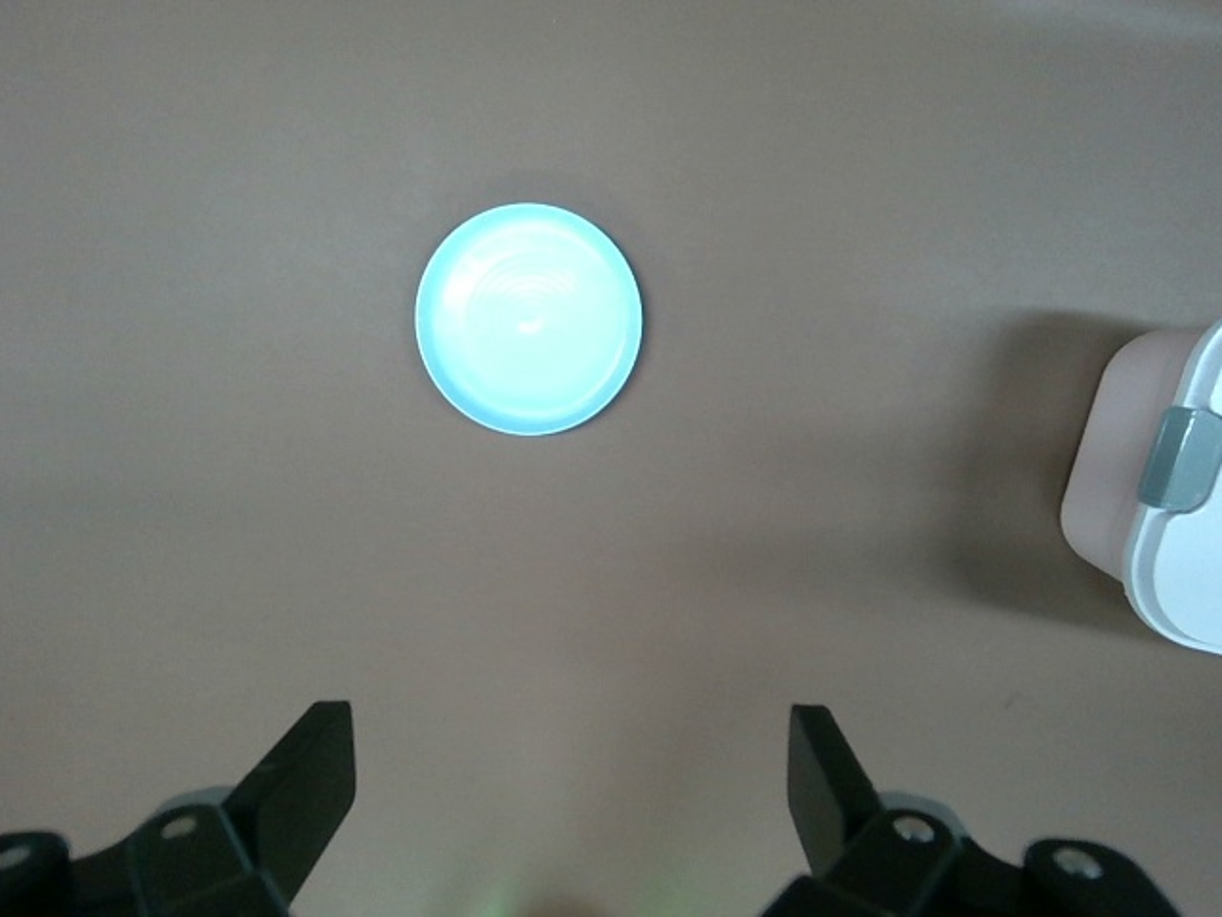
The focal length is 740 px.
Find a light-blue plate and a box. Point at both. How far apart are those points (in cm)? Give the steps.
Light-blue plate: pixel (529, 321), depth ≈ 61.1 cm
Box: pixel (1169, 501), depth ≈ 46.4 cm
Difference in the image plane ≈ 44.5 cm
Depth difference = 61.1 − 46.4 = 14.7 cm
Distance = √(difference in the image plane² + depth difference²) = √(44.5² + 14.7²) = 46.9 cm
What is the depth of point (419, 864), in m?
0.709
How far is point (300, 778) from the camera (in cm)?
12.7
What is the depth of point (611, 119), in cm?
58.7
